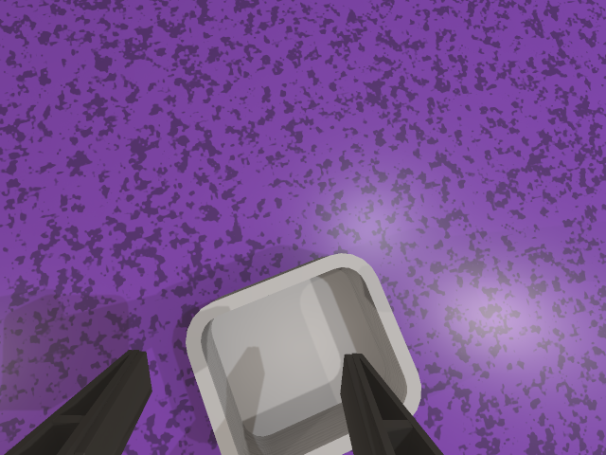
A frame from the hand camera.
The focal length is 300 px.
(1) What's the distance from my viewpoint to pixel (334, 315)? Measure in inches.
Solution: Approximately 6.9 in
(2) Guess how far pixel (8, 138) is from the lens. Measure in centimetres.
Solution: Approximately 16.7 cm
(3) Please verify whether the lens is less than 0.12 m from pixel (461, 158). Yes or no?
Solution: No
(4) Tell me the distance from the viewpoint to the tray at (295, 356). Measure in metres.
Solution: Approximately 0.169 m
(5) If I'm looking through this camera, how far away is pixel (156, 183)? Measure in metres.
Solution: Approximately 0.175 m
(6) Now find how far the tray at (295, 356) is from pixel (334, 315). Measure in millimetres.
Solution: Approximately 32 mm
